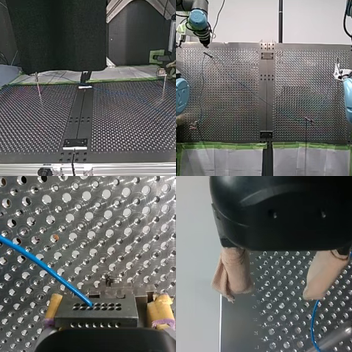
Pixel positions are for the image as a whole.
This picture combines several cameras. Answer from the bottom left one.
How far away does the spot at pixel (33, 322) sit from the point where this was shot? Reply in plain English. The spot at pixel (33, 322) sits about 28.6 cm away.
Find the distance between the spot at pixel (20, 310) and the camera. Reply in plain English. Roughly 28.0 cm from the viewpoint.
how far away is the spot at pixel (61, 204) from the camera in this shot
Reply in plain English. The depth is 23.1 cm.
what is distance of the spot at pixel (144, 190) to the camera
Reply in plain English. 22.3 cm or so.
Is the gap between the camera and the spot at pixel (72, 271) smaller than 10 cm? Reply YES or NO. NO.
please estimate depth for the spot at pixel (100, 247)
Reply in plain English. 24.7 cm or so.
